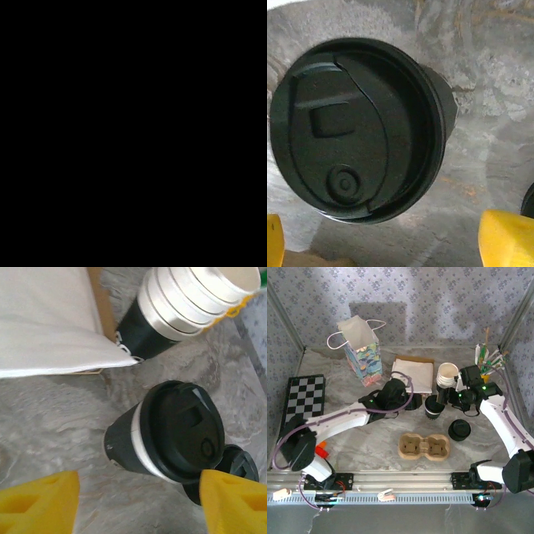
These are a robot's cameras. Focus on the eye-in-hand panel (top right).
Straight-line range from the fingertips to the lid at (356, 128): 0.05 metres.
